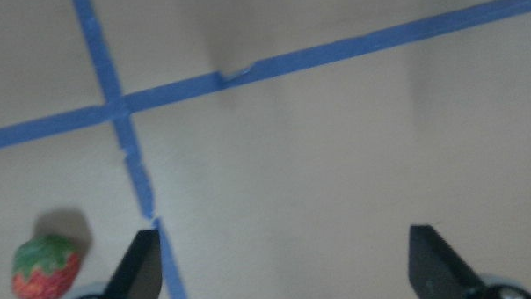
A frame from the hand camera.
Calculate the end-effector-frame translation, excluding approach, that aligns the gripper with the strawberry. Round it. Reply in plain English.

Shift it 0.11 m left and 0.03 m down.

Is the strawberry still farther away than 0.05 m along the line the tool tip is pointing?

No

